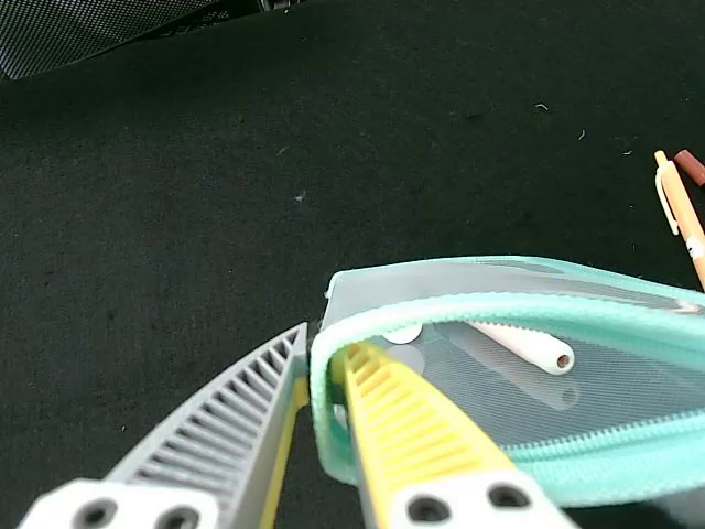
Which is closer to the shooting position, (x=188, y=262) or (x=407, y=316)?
(x=407, y=316)

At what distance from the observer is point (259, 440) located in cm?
8.9

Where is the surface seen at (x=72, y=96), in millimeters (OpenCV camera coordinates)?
(-230, -137, 409)

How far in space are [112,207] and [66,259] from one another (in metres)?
0.046

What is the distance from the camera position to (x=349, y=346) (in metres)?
0.119

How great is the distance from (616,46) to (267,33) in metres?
0.272

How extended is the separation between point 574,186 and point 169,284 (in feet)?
0.883

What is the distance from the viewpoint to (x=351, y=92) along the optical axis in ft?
1.227

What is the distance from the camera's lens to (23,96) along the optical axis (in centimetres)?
41.4

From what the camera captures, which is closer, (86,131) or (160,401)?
(160,401)

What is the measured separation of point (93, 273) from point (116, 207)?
5.2cm

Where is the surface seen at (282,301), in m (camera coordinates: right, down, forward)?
(-0.042, 0.023, 0.299)

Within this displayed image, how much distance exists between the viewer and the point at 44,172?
37.4cm

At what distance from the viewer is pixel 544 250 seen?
0.311 metres

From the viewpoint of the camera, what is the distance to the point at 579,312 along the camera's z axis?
0.110 metres

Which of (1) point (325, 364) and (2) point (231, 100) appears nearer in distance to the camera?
(1) point (325, 364)

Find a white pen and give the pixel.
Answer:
(518, 344)

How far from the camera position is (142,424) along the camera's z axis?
279 millimetres
